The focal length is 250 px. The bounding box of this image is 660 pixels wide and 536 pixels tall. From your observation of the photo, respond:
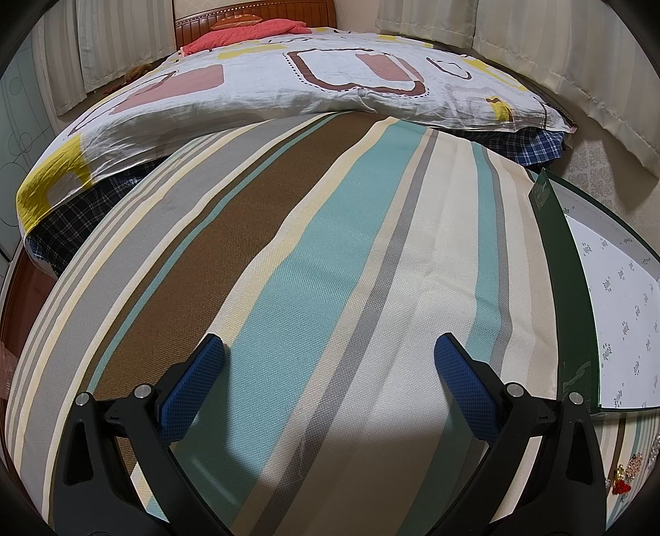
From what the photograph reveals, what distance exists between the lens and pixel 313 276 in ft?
0.439

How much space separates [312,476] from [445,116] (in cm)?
52.8

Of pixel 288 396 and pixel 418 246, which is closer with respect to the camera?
pixel 288 396

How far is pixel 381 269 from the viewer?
136mm

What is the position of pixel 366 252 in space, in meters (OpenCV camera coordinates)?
(0.020, -0.008, 0.143)

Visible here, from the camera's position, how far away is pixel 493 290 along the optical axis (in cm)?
12.9

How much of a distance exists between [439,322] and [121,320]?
0.605 feet

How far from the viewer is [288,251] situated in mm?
144

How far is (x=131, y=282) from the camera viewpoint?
0.131 metres

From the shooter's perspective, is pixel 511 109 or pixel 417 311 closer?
pixel 417 311

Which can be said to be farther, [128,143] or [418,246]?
[128,143]

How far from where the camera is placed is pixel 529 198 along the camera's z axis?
0.628 ft

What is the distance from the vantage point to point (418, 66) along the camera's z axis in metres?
0.415

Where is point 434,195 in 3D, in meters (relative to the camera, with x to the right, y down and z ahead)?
(0.079, -0.054, 0.178)

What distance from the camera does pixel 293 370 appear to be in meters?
0.106

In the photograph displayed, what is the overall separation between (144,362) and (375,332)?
0.405 ft

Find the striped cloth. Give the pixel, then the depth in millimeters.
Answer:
(330, 256), 142 millimeters

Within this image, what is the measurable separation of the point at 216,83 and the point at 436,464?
1.544 ft
